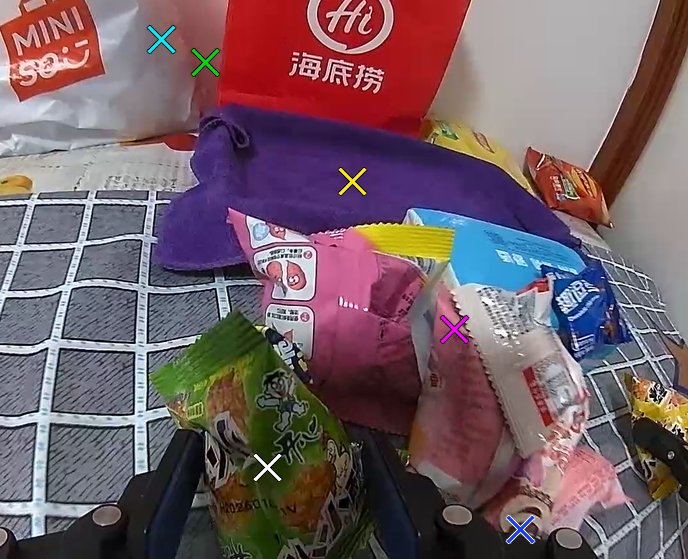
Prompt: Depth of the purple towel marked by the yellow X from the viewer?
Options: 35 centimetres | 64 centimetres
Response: 35 centimetres

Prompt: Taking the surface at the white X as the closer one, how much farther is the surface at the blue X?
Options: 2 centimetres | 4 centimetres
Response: 4 centimetres

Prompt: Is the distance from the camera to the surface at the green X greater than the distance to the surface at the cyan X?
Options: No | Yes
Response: Yes

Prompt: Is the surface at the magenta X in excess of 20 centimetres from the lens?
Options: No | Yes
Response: No

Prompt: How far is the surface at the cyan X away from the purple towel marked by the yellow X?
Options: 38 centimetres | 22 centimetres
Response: 22 centimetres

